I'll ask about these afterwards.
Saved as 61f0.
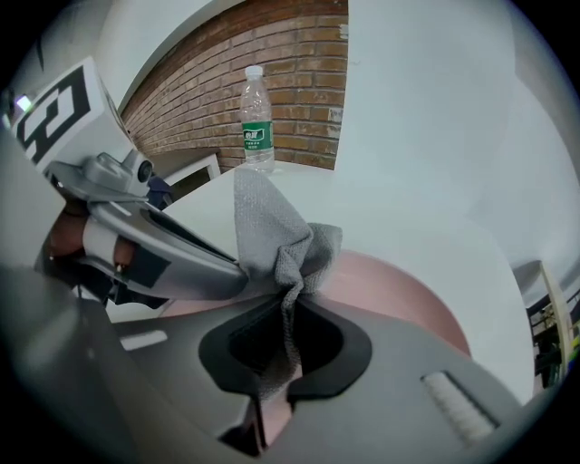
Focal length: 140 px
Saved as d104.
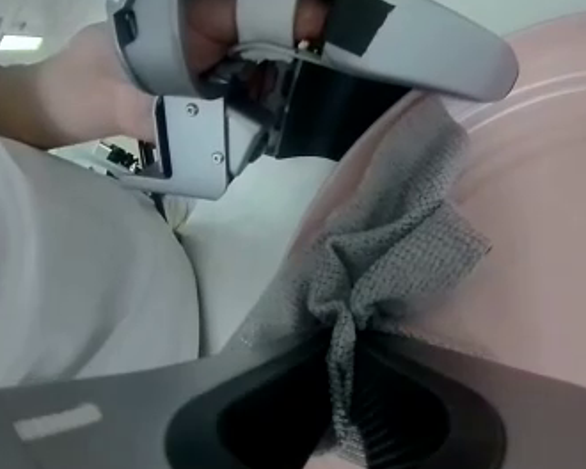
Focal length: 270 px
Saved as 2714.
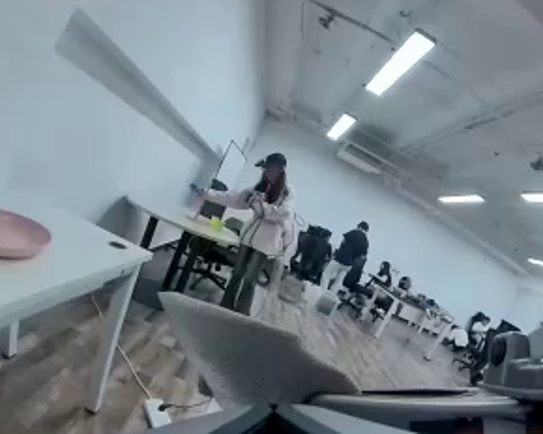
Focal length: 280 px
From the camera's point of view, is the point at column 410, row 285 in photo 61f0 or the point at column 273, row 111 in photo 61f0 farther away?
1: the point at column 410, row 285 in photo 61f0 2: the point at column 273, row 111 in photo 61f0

2

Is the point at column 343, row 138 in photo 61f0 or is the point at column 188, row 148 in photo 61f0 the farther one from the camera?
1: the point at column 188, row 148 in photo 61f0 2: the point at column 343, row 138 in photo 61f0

1

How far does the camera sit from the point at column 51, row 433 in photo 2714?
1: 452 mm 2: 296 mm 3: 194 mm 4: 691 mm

4

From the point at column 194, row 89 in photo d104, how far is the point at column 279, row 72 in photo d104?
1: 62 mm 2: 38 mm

1

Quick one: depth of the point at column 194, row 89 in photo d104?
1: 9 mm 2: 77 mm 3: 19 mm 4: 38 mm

2

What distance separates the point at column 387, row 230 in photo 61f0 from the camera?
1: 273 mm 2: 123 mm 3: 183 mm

3

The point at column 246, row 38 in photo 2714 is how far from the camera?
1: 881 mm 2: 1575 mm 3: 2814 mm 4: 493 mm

3

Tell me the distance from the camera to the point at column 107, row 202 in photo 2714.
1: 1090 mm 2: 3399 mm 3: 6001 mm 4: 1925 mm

4

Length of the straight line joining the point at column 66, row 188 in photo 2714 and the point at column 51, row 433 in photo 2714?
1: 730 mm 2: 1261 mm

2

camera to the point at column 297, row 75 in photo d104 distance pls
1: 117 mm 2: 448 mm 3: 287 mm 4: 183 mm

1

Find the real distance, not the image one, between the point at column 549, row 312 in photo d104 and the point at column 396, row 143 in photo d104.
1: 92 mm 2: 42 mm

1

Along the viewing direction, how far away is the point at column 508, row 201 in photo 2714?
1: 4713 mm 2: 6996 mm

1

